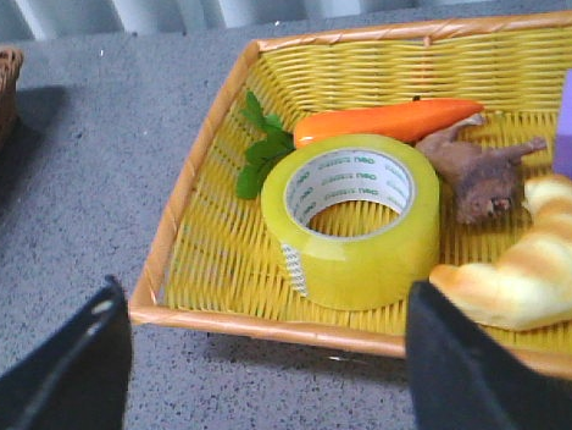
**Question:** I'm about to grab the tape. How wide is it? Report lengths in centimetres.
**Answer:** 10.2

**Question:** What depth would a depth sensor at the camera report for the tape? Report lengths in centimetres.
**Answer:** 33.8

